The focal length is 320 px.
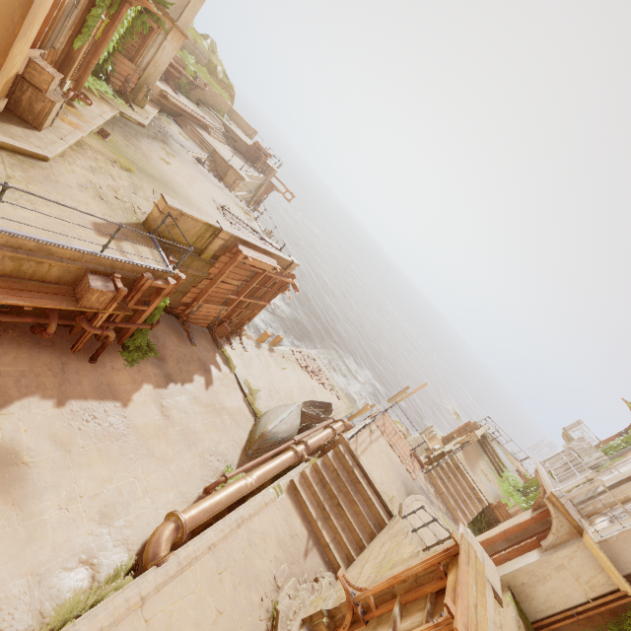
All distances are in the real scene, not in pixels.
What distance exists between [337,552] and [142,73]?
23358 millimetres

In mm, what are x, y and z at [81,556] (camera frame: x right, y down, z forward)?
(-4668, 4805, 6289)

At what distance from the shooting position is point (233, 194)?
21094 millimetres

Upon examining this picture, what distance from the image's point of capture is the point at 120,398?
362 inches

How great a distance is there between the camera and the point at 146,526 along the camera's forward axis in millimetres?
7668

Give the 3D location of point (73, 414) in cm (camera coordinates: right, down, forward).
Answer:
(-602, 246, 784)

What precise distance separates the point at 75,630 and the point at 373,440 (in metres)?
10.7

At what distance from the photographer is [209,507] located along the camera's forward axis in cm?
838

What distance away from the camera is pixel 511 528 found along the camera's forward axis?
10.5 metres

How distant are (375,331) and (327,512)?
56.9 metres

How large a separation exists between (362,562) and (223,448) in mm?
5746

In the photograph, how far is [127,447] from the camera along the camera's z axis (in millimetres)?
8602

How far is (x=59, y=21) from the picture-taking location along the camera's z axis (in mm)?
8945

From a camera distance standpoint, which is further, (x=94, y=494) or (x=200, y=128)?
(x=200, y=128)

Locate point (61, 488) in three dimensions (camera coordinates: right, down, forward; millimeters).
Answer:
(-5466, 3726, 6793)

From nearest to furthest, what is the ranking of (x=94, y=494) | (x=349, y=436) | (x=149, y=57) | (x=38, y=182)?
(x=94, y=494), (x=38, y=182), (x=349, y=436), (x=149, y=57)

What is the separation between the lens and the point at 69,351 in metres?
8.52

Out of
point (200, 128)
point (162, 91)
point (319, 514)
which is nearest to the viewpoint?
point (319, 514)

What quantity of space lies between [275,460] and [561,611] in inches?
336

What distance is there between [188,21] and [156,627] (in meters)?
23.6

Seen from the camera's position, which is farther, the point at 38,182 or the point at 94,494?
the point at 38,182

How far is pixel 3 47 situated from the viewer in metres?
6.84

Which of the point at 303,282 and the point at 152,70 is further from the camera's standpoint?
the point at 303,282
